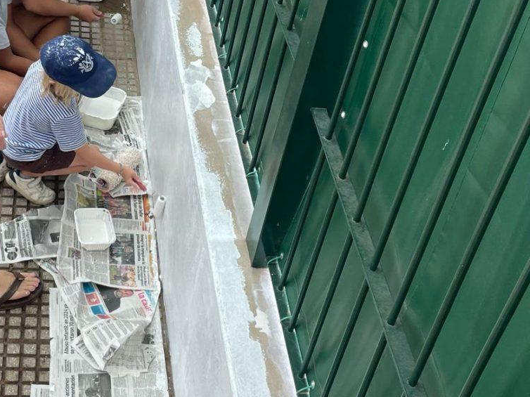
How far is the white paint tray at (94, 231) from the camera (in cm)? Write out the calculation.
Opposite edges: (94, 207), (94, 250)
Physical span ≈ 15.9 cm
Span in pixels = 250 - 207 = 43 px
Focal length ≈ 880 px
Distance from the camera = focal length × physical span / span in pixels = 880 × 15.9 / 43 = 325.4 cm
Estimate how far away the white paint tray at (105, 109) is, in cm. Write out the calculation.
Opposite edges: (79, 103), (125, 103)
Physical span ≈ 19.7 cm
Span in pixels = 125 - 79 = 46 px
Distance from the camera = focal length × physical span / span in pixels = 880 × 19.7 / 46 = 376.9 cm
